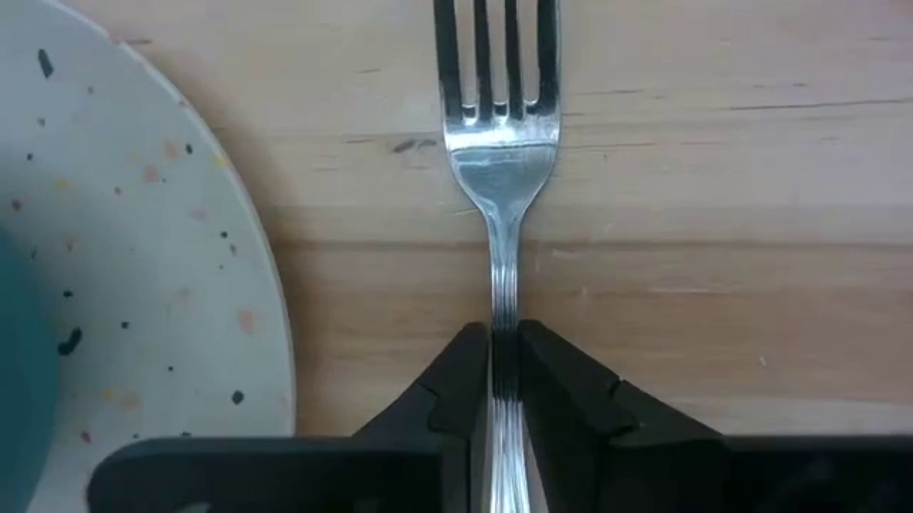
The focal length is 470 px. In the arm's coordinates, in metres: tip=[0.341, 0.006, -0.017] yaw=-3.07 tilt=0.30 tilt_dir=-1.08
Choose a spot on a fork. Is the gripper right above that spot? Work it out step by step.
Fork: pixel (495, 136)
Going straight down, the gripper lands at: (502, 338)
Gap right in the picture ≈ -0.001 m
Gap up in the picture ≈ 0.045 m
Picture right, in the arm's axes = (cos(yaw), sin(yaw)) = (cos(-3.07), sin(-3.07)) = (-0.997, -0.072)
Picture up, in the arm's axes = (-sin(yaw), cos(yaw)) = (0.072, -0.997)
Move = gap right × picture right + gap up × picture up = -0.001 × (-0.997, -0.072) + 0.045 × (0.072, -0.997) = (0.004, -0.045) m
New position = tip + move = (0.341, 0.006) + (0.004, -0.045) = (0.345, -0.039) m
Distance to move = √(0.004² + (-0.045)²) = 0.045 m
Lined up (within 0.02 m)? 0.045 ≥ 0.02, so no
